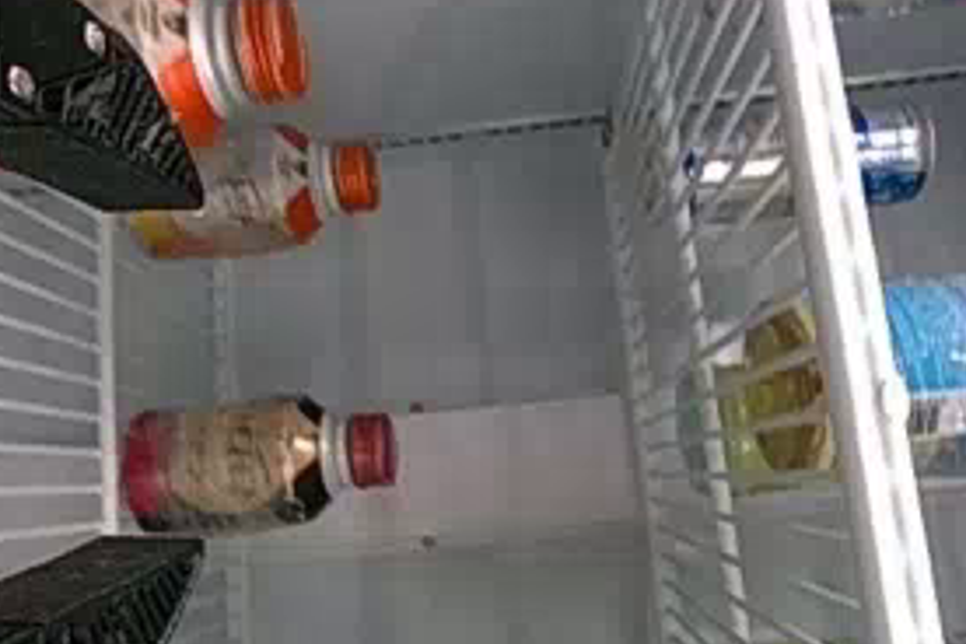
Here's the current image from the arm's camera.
In the real world, how long is the red-capped bottle at (x=236, y=467)?
12.9 centimetres

How far should the jaws open to grab the red-capped bottle at (x=236, y=467)?
6.1 centimetres

What distance separates the red-capped bottle at (x=236, y=467) from the camera?
35.4 centimetres

